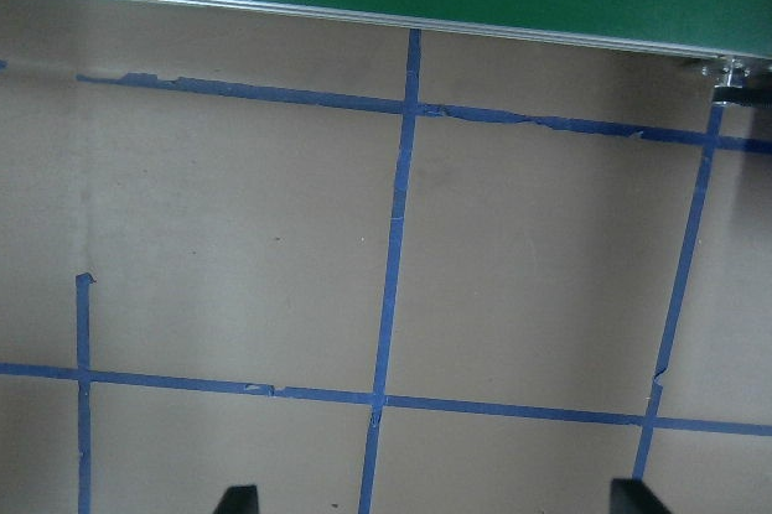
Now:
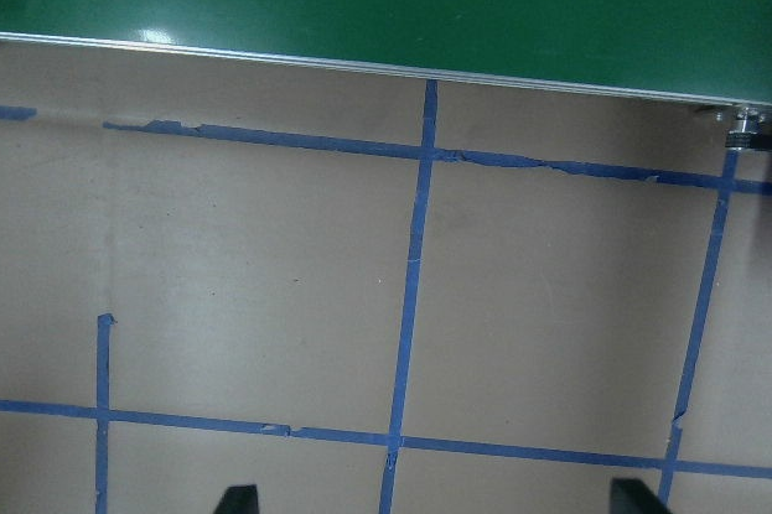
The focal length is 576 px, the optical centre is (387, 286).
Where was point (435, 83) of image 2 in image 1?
[418, 33]
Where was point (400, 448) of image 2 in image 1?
[384, 407]
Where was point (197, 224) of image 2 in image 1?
[176, 181]
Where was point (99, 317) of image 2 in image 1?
[78, 277]
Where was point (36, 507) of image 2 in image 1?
[19, 468]
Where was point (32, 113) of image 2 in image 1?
[2, 65]
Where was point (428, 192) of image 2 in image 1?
[411, 148]
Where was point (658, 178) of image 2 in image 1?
[642, 135]
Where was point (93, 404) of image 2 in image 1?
[74, 365]
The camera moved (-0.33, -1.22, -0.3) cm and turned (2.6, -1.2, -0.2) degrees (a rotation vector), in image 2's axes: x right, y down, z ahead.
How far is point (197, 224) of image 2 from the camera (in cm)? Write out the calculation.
Match in image 1: (176, 181)
Lens distortion: small
Without the rotation = (176, 181) rotated by (-2.6, 1.2, 0.2) degrees = (191, 208)
Disparity in y = 208 - 224 = -16 px
Pixels from centre = 208 - 286 = -78 px
Depth = (focal length * move down - pixels from centre * move ahead) / disparity = (576 * (-1.22) - (-78) * (-0.3)) / (-16) = (-702.72 - 23.4) / (-16) = -726.12 / (-16) = 45.4 cm
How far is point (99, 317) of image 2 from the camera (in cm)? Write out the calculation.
Match in image 1: (78, 277)
Lens distortion: small
Without the rotation = (78, 277) rotated by (-2.6, 1.2, 0.2) degrees = (93, 302)
Disparity in y = 302 - 317 = -15 px
Pixels from centre = 302 - 286 = 16 px
Depth = (focal length * move down - pixels from centre * move ahead) / disparity = (576 * (-1.22) - 16 * (-0.3)) / (-15) = (-702.72 - (-4.8)) / (-15) = -697.92 / (-15) = 46.5 cm
